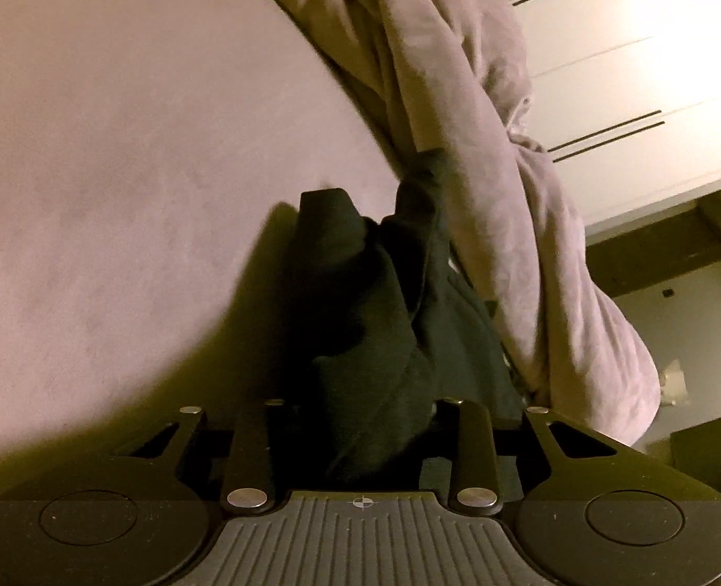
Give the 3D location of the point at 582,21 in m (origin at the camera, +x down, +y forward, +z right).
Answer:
(-1.230, 1.209, 1.010)

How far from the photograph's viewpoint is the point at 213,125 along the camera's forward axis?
0.713 ft

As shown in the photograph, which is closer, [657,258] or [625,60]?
[625,60]

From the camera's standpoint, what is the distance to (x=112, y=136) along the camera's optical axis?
0.507ft

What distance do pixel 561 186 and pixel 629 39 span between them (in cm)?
153.6

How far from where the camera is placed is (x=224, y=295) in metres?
0.193

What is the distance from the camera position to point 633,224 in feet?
9.539

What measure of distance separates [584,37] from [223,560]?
1.999 m

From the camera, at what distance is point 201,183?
0.654 ft

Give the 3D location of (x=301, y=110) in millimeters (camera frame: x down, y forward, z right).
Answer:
(-159, 308, -51)

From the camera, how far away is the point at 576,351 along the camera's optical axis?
51.4cm

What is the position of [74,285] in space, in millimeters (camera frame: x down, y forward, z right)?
(-3, 126, -116)

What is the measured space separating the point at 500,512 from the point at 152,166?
20.5 cm

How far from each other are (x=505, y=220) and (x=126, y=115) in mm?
414

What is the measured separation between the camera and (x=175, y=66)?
0.200 m

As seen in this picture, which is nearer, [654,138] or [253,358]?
[253,358]

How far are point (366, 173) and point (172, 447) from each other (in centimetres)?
33.4

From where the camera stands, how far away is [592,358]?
1.699 ft

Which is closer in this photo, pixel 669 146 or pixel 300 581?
pixel 300 581

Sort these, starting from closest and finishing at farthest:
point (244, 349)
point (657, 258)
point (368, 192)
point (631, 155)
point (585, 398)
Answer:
point (244, 349) < point (368, 192) < point (585, 398) < point (631, 155) < point (657, 258)

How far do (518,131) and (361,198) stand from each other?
36.2cm

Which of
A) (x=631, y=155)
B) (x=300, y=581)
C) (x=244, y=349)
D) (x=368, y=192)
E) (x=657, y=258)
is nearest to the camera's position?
(x=300, y=581)

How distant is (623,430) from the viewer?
22.33 inches
